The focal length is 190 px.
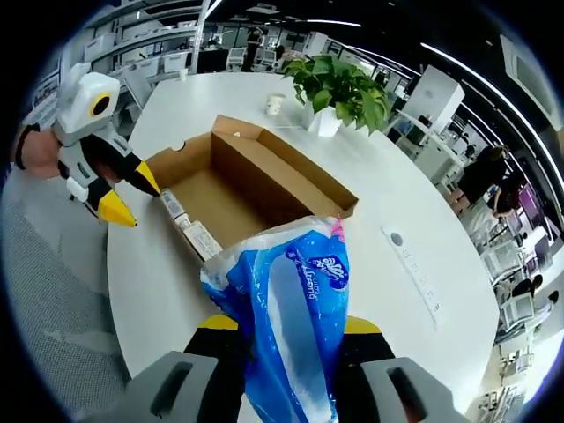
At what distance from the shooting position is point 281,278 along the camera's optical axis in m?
0.081

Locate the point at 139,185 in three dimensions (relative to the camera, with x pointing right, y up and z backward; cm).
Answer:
(-18.1, 5.0, -16.7)

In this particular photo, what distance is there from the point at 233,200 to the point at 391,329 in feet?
1.275

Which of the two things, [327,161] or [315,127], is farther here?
[315,127]

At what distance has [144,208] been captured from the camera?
11.06 inches

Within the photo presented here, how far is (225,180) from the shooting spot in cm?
36.6

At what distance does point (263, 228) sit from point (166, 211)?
0.189 metres

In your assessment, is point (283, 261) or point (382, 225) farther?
point (382, 225)

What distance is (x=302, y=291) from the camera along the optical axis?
0.078 metres

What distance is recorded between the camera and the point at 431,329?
28.4cm

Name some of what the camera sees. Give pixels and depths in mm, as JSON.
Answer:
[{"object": "pack", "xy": [291, 308], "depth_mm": 75}, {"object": "white power strip", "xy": [415, 274], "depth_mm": 359}, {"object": "box", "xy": [282, 185], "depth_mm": 269}]

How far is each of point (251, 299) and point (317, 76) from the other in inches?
23.58

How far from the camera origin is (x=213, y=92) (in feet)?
2.271

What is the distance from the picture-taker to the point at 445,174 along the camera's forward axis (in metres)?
2.250

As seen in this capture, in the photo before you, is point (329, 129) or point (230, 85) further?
point (230, 85)

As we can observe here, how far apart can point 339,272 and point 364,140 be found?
80.7 centimetres

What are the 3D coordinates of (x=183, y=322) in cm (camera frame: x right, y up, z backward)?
(-14.7, -13.3, -20.5)

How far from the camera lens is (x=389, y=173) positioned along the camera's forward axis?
0.596 meters
